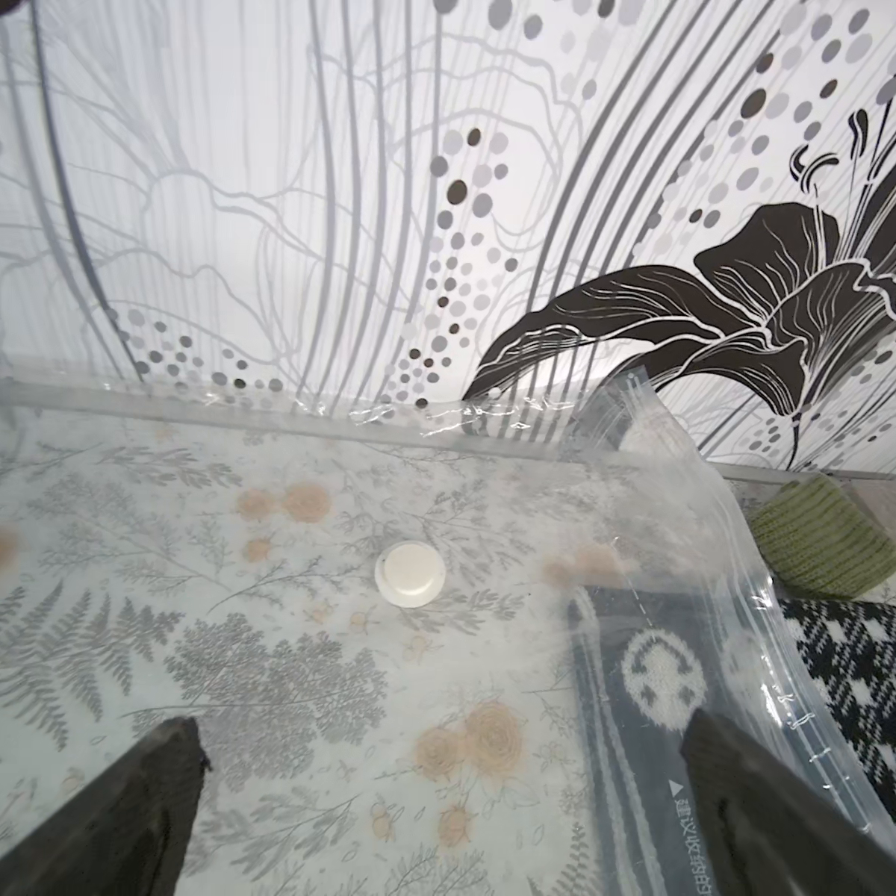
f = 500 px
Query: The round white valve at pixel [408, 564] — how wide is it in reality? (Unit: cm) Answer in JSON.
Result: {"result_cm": 5.2}
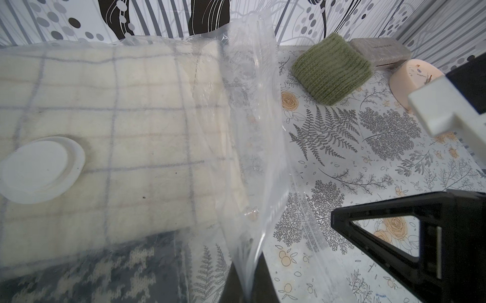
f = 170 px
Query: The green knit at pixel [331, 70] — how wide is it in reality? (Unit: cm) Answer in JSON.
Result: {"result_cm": 11.4}
